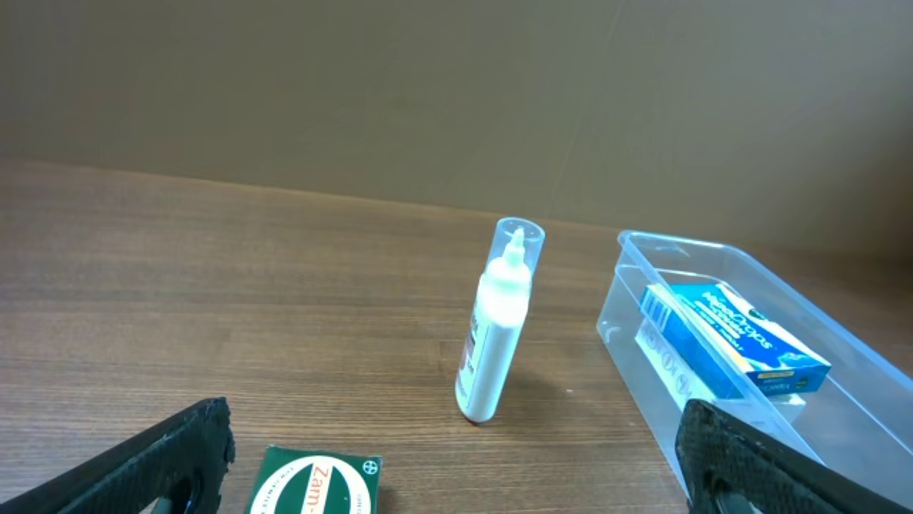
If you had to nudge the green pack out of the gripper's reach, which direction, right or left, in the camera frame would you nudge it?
left
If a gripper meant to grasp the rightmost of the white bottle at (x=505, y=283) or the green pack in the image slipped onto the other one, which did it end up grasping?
the green pack
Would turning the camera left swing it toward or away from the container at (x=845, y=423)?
away from
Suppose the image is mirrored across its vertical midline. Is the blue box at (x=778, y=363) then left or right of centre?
left
